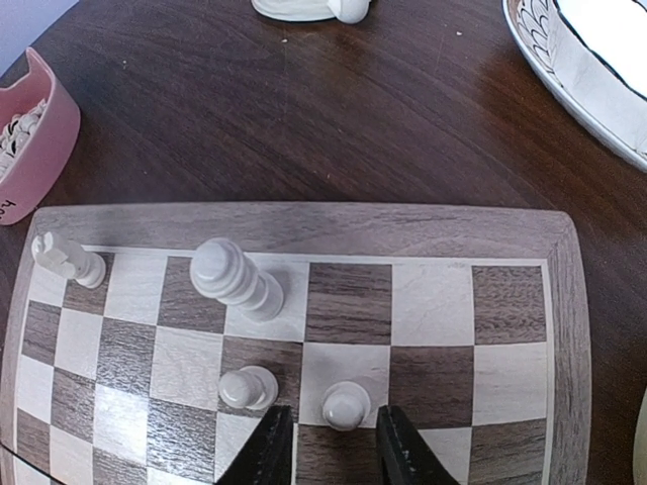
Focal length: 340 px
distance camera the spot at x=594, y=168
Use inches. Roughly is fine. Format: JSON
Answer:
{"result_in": 6}
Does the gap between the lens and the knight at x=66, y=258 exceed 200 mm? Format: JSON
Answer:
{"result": false}
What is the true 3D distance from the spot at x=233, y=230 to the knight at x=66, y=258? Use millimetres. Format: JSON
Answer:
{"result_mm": 72}
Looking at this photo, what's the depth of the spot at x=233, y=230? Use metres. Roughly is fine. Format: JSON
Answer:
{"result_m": 0.14}
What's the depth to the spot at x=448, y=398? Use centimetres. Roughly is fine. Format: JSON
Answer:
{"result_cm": 11}
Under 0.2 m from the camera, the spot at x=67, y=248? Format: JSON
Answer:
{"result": true}
